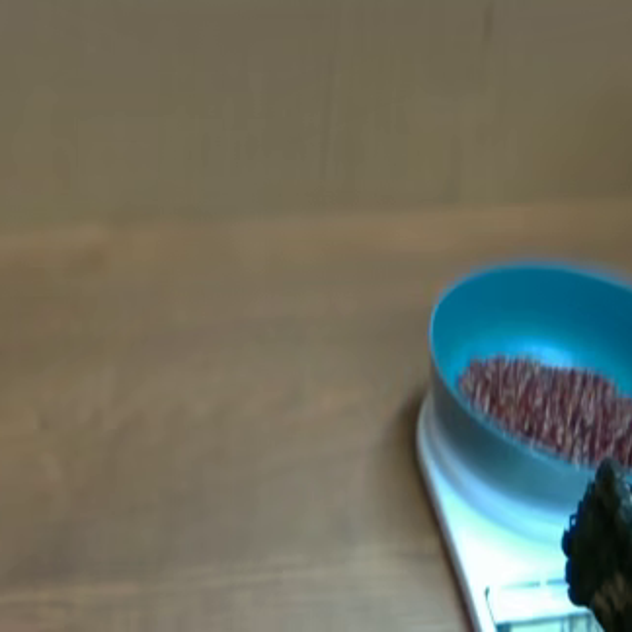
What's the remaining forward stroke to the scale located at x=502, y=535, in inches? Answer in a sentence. The scale located at x=502, y=535 lies ahead of the gripper tips, along the gripper axis, by 7.4 in.
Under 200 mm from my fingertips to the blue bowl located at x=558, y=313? No.
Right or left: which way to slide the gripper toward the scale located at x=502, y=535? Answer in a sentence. Horizontally, the scale located at x=502, y=535 is offset from the gripper to the right.
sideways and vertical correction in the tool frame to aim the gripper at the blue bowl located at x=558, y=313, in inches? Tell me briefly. Shift 7.3 in to the right and 5.3 in down.
